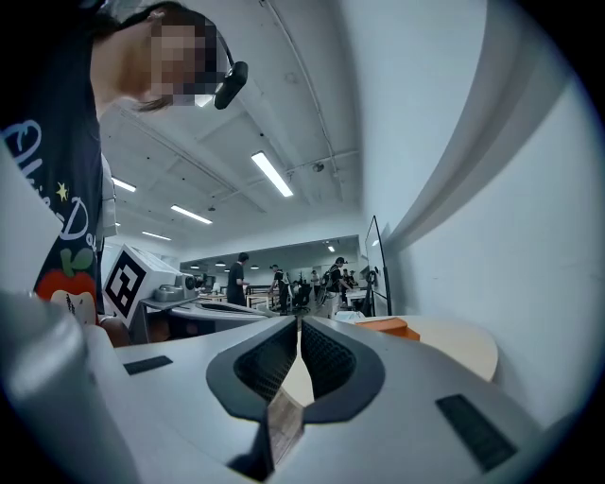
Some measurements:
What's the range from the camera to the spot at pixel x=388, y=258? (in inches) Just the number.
81.2
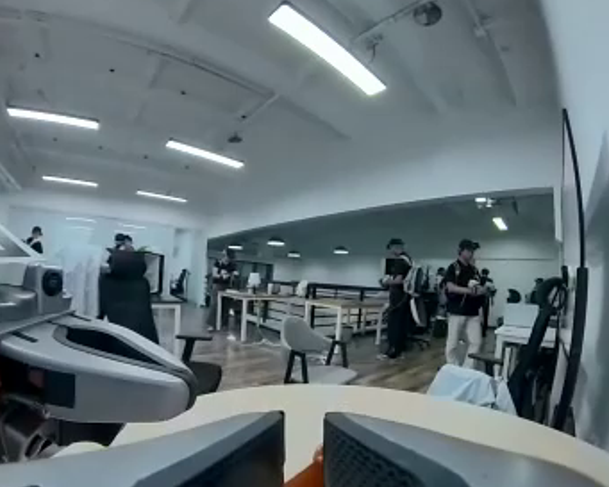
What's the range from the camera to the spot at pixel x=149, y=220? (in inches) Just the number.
216.5
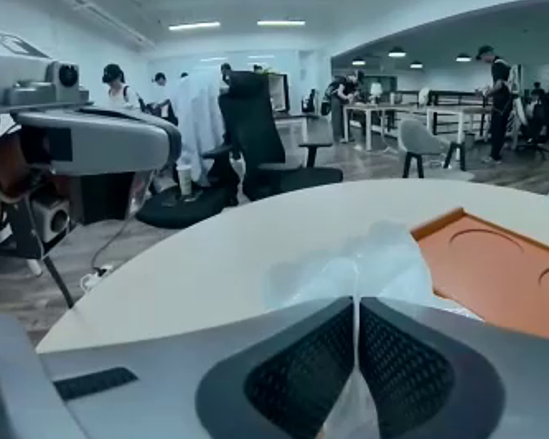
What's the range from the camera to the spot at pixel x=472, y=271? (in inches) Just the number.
6.8
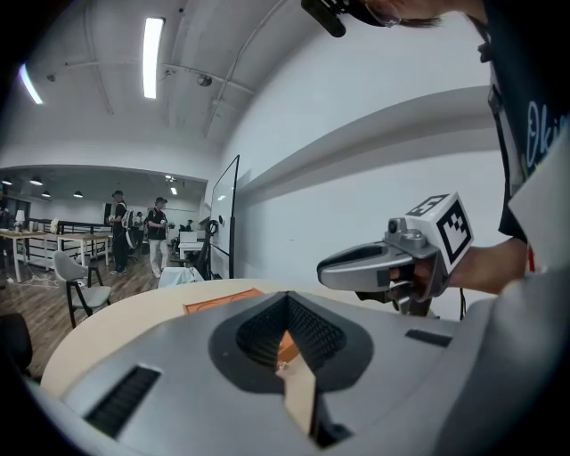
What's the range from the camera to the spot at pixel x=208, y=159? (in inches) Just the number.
101.7
